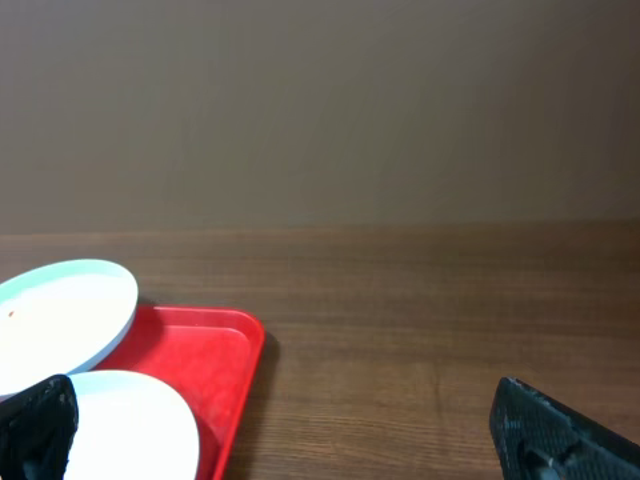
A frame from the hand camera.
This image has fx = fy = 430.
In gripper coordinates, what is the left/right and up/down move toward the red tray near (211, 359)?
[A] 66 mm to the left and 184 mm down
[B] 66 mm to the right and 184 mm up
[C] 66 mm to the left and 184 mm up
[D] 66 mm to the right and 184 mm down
A
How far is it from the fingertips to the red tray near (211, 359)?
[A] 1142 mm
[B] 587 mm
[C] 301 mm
C
